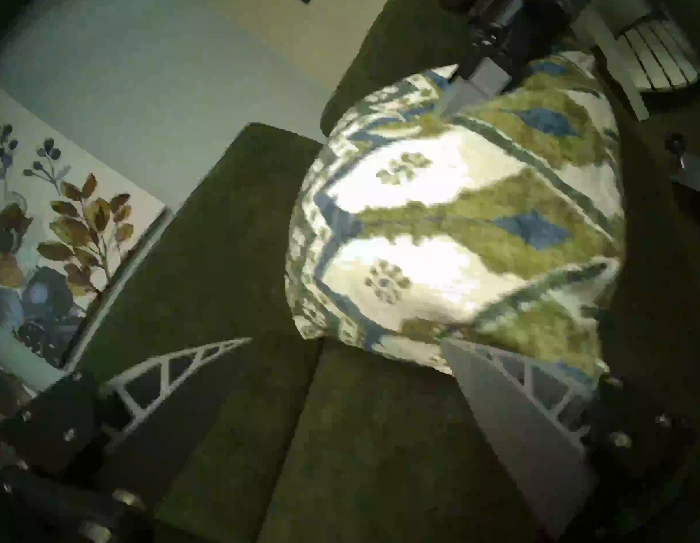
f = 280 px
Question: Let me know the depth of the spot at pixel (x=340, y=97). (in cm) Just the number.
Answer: 64.2

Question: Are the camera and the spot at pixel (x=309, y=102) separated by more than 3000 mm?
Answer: no

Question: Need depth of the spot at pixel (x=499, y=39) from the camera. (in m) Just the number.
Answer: 0.175

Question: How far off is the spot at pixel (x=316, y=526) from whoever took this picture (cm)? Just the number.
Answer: 29.4

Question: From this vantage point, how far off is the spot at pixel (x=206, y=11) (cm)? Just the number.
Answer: 123.2

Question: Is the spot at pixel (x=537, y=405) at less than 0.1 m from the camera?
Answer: yes

